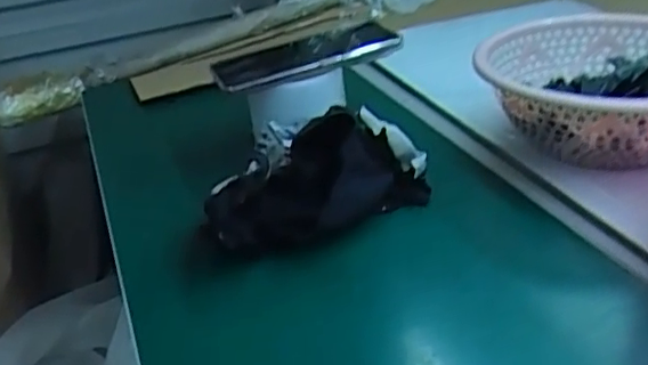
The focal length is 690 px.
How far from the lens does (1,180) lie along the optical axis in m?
1.110

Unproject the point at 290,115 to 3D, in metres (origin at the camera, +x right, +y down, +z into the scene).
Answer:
(-0.028, -0.056, 0.582)

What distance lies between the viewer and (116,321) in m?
0.869

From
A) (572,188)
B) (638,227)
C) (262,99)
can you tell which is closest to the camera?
(638,227)

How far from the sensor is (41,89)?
2.706ft

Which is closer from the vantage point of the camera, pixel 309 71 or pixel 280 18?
pixel 309 71

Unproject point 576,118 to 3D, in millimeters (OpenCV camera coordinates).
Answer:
(172, -44, 472)

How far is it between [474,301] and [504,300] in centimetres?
2.3

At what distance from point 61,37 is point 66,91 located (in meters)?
0.251

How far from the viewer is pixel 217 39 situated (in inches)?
35.99

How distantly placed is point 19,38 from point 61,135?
6.04 inches

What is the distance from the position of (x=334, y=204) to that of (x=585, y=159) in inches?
7.42

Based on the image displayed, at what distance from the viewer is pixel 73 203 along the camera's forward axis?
45.51 inches

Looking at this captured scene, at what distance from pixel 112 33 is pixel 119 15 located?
3.2 cm

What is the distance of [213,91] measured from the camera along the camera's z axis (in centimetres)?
76.5

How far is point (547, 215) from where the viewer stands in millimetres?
502

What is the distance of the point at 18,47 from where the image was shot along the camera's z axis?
1026 mm

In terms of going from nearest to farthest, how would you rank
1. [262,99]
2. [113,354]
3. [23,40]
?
[262,99] < [113,354] < [23,40]

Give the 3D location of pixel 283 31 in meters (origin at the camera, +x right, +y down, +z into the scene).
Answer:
(-0.054, -0.200, 0.914)

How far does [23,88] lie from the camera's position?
2.698ft

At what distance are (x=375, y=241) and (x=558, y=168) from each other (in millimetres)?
149

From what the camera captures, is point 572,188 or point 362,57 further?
point 362,57

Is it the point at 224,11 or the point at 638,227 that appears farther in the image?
the point at 224,11
